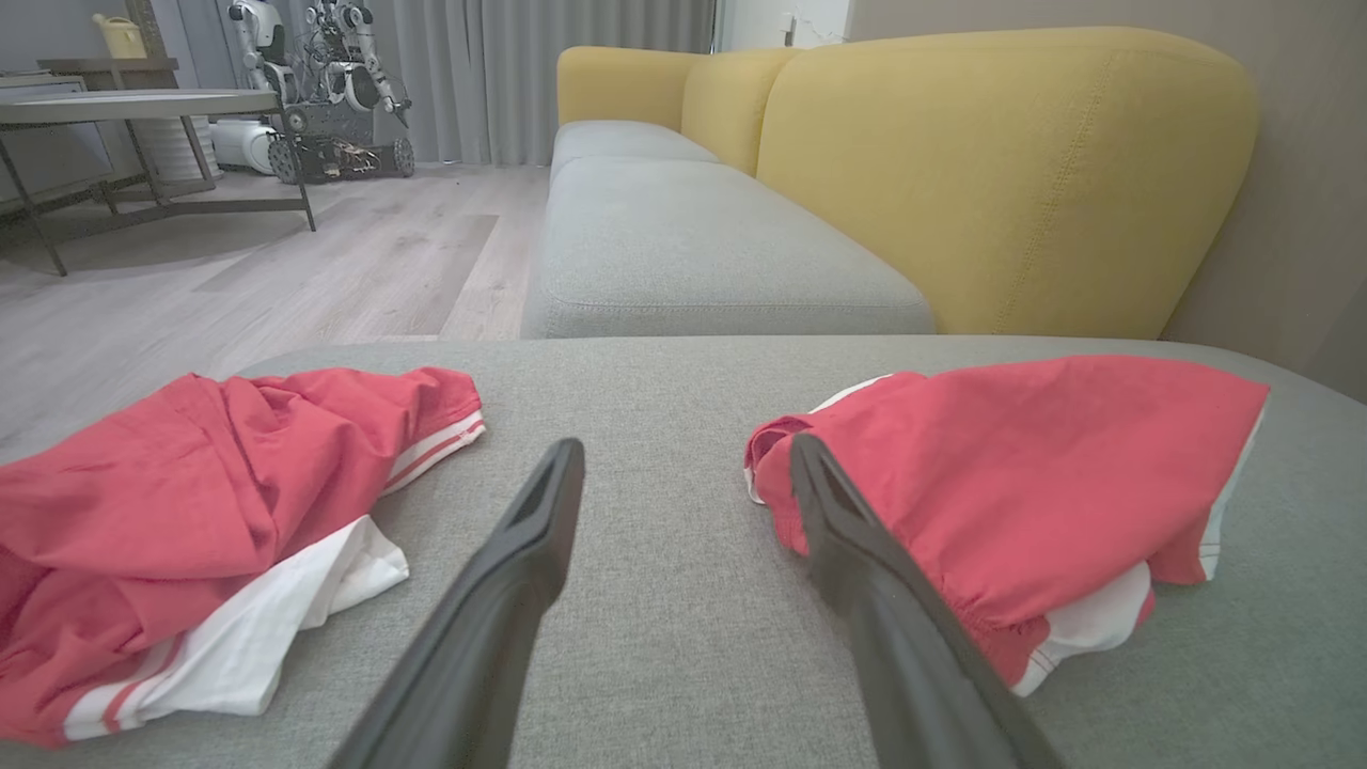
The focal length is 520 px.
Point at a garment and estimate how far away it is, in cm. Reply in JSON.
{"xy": [1025, 458], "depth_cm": 21.8}
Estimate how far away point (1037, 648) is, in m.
0.181
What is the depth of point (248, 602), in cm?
18.4
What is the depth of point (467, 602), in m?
0.068
